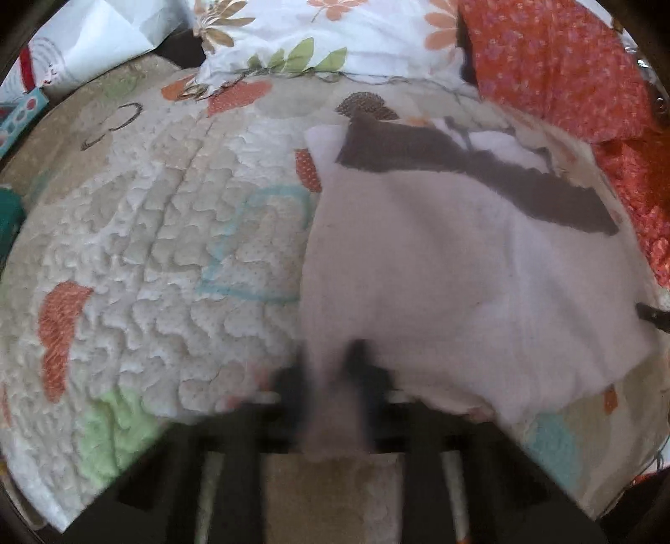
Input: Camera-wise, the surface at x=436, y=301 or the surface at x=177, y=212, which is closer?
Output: the surface at x=436, y=301
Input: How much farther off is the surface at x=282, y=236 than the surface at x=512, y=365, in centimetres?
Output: approx. 4.8 cm
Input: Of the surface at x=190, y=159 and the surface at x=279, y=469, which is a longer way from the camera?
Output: the surface at x=190, y=159
